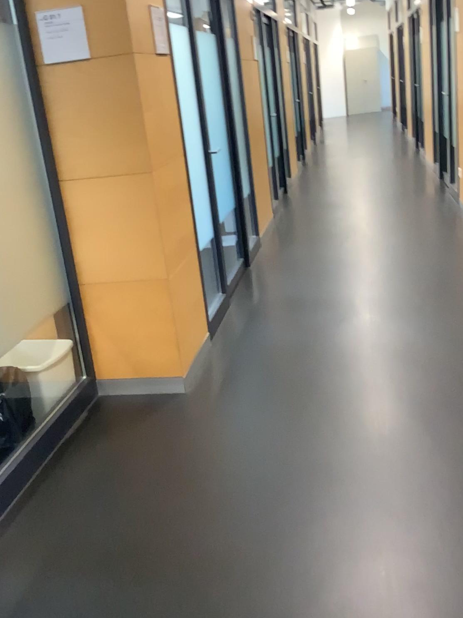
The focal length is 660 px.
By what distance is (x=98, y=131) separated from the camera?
287 centimetres

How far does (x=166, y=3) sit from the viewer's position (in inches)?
135

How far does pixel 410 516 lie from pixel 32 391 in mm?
1720

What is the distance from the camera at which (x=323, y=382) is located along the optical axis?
3.20m

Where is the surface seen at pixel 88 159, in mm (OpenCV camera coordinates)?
(-636, -664, 2918)

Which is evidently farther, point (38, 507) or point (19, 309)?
point (19, 309)

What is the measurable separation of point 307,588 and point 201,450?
0.88 m

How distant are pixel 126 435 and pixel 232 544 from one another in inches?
35.9

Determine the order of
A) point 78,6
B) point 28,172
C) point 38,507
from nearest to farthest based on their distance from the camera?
point 38,507 < point 78,6 < point 28,172

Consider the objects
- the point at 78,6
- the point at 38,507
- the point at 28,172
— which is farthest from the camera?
the point at 28,172

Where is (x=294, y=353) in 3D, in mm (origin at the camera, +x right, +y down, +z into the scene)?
(338, 237, 3565)

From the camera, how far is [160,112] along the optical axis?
299cm

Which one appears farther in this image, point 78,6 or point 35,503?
point 78,6

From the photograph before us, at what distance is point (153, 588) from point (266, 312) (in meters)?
2.37

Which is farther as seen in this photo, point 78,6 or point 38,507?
point 78,6

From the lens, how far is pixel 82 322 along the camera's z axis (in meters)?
3.25

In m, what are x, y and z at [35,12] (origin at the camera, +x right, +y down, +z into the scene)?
(-0.83, -1.26, 2.76)

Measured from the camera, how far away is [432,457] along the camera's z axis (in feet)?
8.21

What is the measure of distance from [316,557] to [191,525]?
1.46 feet

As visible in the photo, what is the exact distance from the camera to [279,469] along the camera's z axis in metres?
2.54

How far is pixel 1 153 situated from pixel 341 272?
8.70 ft

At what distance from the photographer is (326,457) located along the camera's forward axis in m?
2.59

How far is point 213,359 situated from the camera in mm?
3581
